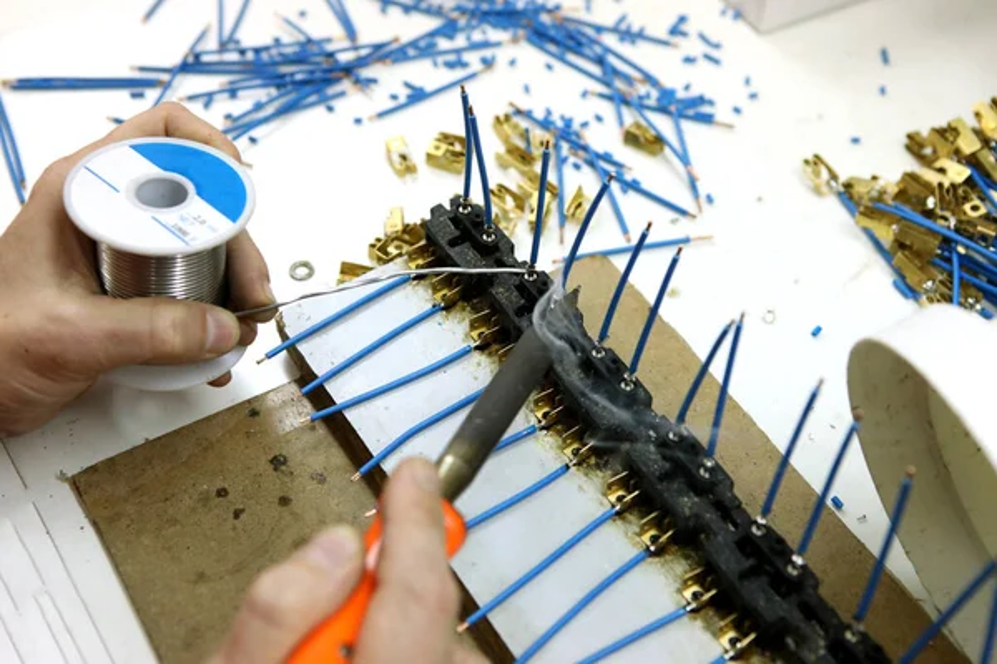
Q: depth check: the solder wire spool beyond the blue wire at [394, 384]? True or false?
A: False.
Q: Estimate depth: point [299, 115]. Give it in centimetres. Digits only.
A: 63.0
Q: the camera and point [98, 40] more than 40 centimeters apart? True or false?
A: True.
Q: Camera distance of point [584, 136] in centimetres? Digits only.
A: 64.3
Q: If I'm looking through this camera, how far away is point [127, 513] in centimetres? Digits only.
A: 46.4
